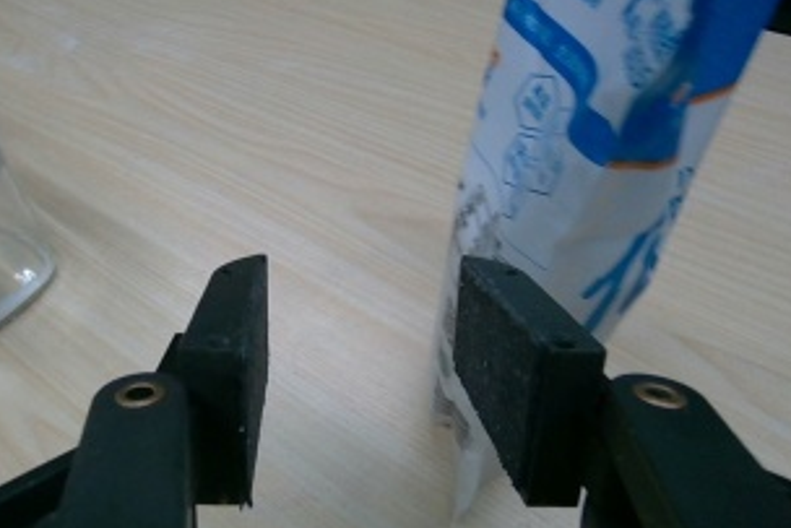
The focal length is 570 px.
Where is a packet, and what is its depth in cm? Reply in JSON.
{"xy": [630, 27], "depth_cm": 10.2}
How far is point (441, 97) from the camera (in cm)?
37.4
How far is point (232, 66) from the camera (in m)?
0.40
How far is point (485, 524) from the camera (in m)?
0.20
